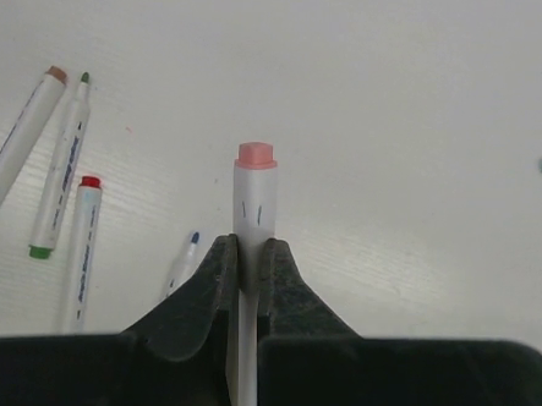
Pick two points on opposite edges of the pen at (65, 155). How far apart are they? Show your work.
Physical size: about 11.2 cm
Endpoints: (38, 259), (87, 74)
Size in the image = sqrt((87 - 38)^2 + (259 - 74)^2) = 191 px
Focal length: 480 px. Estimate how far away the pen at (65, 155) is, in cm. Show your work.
Depth = focal length * physical size / size in the image = 480 * 11.2 / 191 = 28.1 cm
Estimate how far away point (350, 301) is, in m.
0.318
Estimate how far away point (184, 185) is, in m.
0.298
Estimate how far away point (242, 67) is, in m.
0.315
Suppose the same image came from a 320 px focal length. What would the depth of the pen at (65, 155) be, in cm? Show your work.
Depth = focal length * physical size / size in the image = 320 * 11.2 / 191 = 18.8 cm
